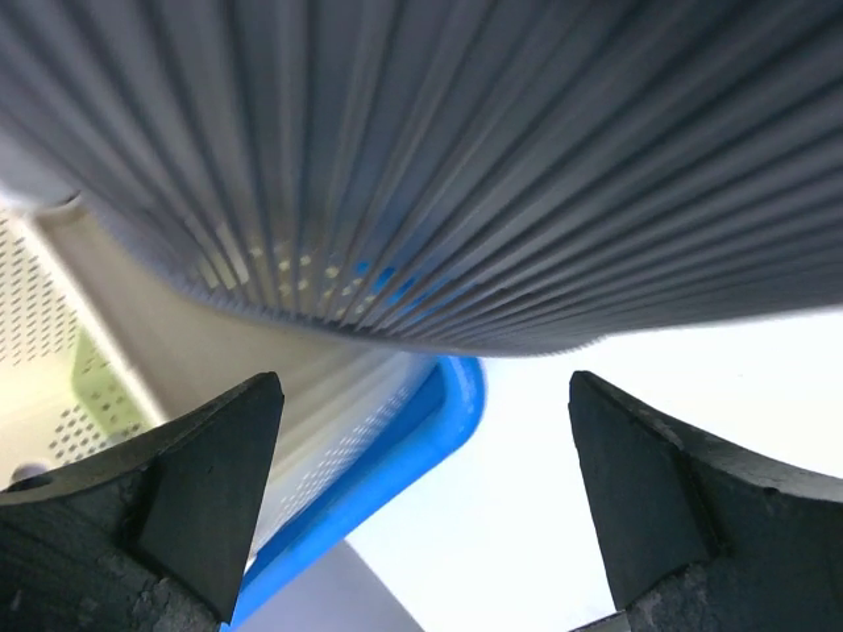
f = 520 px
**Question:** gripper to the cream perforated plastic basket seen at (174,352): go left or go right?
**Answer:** Left, as far as I can tell.

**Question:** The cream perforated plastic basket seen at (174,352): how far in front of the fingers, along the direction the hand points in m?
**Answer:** 0.015 m from the fingertips.

